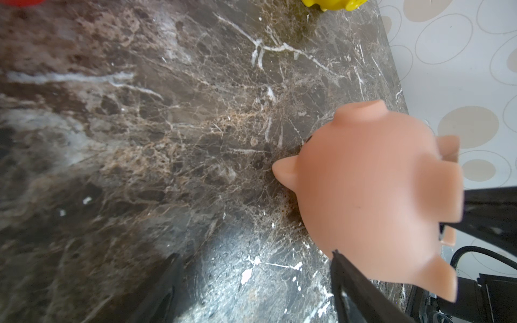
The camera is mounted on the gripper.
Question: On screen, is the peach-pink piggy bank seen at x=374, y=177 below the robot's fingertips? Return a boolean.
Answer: False.

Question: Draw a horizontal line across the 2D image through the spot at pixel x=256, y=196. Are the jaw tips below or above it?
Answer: The jaw tips appear below the spot at pixel x=256, y=196 in the 2D image.

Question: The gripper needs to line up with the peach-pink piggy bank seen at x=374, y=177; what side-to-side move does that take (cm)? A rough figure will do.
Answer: For the peach-pink piggy bank seen at x=374, y=177: 7 cm to the right.

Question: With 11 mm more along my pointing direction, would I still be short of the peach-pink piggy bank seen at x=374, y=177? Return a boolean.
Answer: True

